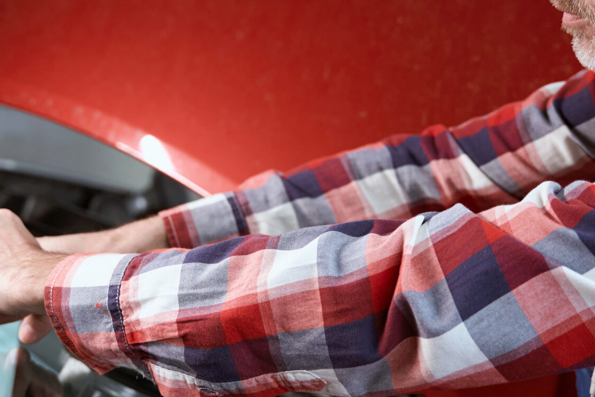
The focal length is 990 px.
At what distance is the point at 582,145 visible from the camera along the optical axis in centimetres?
117

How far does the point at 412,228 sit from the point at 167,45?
584 millimetres

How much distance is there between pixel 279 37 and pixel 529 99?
324 millimetres

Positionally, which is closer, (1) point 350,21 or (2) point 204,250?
(2) point 204,250

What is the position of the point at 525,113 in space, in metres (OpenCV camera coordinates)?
(0.27, -0.10, 1.18)

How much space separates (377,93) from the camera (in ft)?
4.13

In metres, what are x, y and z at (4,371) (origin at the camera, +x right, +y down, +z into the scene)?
(-0.30, 0.18, 1.03)

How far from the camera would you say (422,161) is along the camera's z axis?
1.18m

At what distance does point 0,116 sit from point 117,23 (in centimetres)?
336

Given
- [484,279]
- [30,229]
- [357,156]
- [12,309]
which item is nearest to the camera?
[484,279]

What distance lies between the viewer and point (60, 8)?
1339 millimetres

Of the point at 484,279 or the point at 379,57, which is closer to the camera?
the point at 484,279

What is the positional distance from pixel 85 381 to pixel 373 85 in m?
0.50

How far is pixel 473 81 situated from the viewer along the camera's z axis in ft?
4.16

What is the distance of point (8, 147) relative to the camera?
415 cm

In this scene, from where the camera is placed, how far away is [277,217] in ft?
3.74

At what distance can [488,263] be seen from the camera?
78cm

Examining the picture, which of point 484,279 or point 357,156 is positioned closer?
point 484,279

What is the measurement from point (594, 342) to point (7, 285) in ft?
1.69

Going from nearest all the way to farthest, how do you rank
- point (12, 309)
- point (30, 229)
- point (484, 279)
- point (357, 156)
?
point (484, 279) < point (12, 309) < point (357, 156) < point (30, 229)

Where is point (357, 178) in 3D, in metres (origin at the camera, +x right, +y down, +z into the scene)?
(0.07, -0.02, 1.16)

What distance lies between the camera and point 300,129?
1240 millimetres

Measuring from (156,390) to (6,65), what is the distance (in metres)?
0.49
